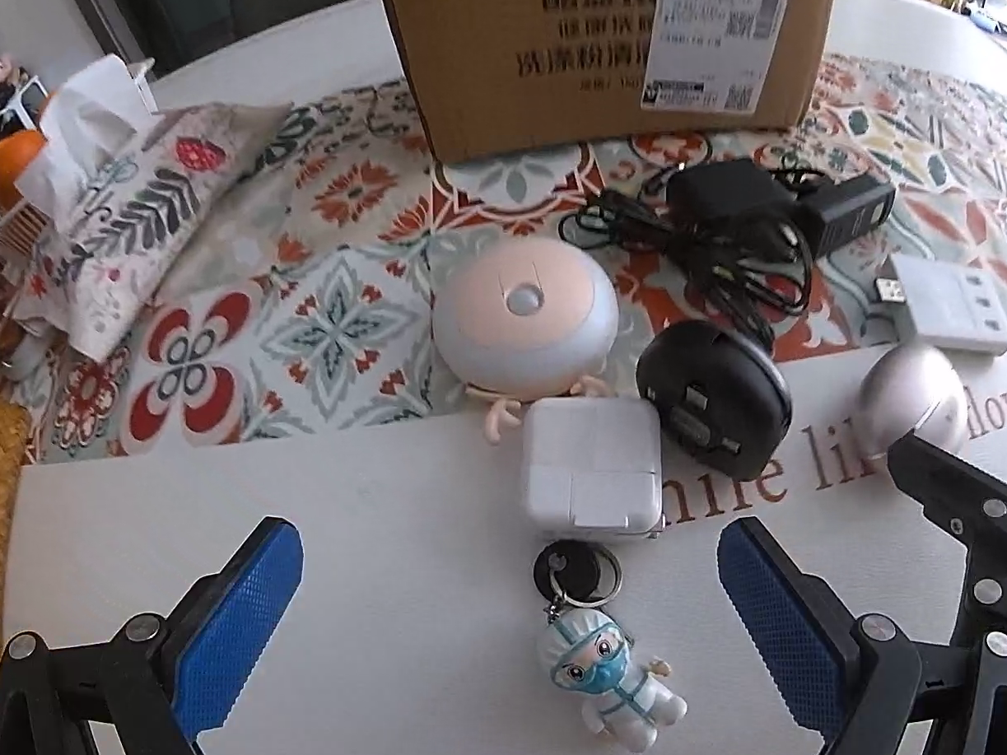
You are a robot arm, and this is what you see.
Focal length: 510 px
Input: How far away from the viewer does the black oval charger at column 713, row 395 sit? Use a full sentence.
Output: The z-distance from the camera to the black oval charger at column 713, row 395 is 5.5 in.
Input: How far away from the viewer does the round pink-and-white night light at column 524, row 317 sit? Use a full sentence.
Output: The z-distance from the camera to the round pink-and-white night light at column 524, row 317 is 7.0 in.
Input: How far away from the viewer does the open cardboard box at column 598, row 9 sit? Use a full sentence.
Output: The z-distance from the camera to the open cardboard box at column 598, row 9 is 7.6 in.
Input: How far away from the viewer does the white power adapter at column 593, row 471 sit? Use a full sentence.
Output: The z-distance from the camera to the white power adapter at column 593, row 471 is 6.0 in.
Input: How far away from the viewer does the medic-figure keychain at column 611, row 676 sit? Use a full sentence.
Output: The z-distance from the camera to the medic-figure keychain at column 611, row 676 is 4.9 in.
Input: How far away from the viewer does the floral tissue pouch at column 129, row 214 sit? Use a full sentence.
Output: The z-distance from the camera to the floral tissue pouch at column 129, row 214 is 9.1 in.
